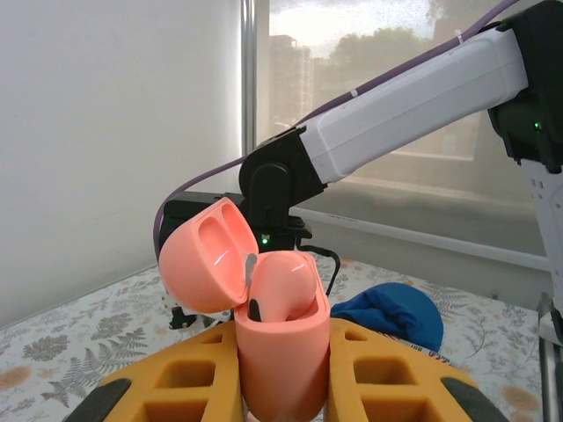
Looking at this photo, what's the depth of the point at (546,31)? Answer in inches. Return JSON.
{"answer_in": 9.5}

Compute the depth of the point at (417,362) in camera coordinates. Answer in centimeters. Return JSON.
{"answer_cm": 7.1}

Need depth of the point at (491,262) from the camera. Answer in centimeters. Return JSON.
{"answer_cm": 75.6}

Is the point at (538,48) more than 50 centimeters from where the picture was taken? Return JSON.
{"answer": false}

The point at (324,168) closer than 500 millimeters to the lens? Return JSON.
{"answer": true}

